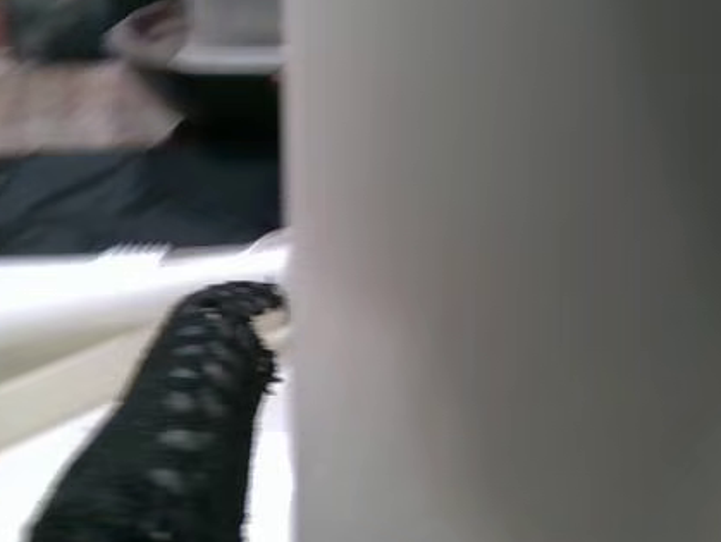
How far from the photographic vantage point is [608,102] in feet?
0.241

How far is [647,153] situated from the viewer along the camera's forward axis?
7.4 centimetres

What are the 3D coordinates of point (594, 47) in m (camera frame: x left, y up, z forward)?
(-0.024, 0.023, 0.072)

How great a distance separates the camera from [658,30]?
70 millimetres

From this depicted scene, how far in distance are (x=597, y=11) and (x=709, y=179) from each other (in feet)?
0.070

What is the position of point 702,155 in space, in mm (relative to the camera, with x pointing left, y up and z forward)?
(-36, 12, 74)

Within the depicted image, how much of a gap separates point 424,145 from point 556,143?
1.5cm

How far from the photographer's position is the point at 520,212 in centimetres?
8.0

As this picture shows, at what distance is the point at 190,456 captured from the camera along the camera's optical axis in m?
0.062

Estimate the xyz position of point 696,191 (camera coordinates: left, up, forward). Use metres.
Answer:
(-0.036, 0.008, 0.075)

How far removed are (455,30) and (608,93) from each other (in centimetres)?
1.7

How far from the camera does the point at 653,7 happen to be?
0.228 ft

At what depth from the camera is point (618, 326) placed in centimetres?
8.1

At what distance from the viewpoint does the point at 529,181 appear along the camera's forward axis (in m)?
0.078

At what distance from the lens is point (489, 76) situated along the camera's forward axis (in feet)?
0.249
